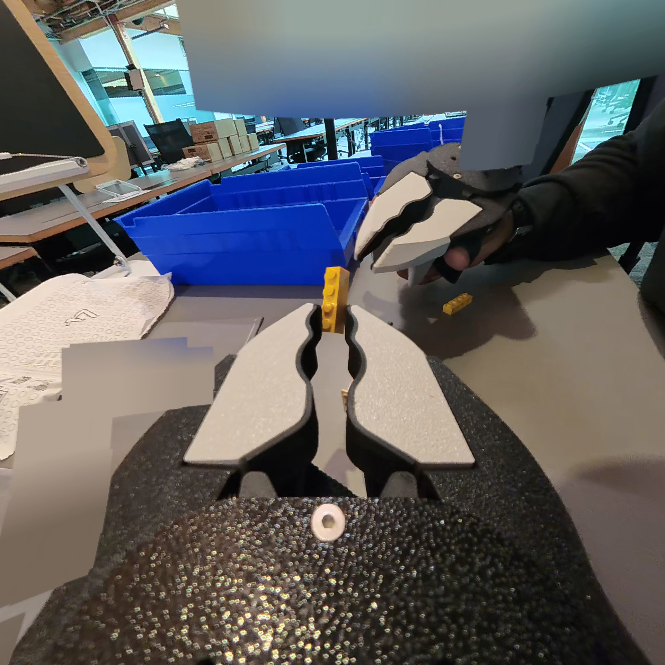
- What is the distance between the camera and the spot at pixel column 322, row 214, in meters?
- around 0.288 m
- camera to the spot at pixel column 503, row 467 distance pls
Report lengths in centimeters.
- around 6.2 cm
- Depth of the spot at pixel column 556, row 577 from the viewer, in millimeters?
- around 46 mm
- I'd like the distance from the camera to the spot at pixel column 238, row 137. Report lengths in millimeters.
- around 2615 mm
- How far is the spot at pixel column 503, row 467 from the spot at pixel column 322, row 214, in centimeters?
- around 27.6 cm
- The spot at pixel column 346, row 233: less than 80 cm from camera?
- yes
